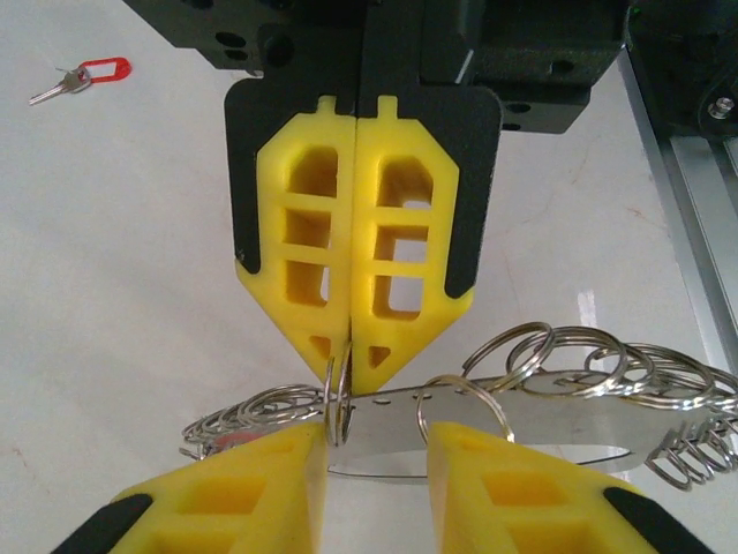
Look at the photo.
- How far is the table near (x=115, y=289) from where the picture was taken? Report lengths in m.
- ~0.274 meters.
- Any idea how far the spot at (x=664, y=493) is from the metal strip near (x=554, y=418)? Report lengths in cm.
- ~14.0 centimeters.
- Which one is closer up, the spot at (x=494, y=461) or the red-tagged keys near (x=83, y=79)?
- The spot at (x=494, y=461).
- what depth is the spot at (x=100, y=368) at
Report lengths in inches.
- ~9.9 inches.
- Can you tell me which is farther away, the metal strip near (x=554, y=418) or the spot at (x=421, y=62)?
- The metal strip near (x=554, y=418).
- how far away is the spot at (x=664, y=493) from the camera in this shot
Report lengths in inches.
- ~7.8 inches.
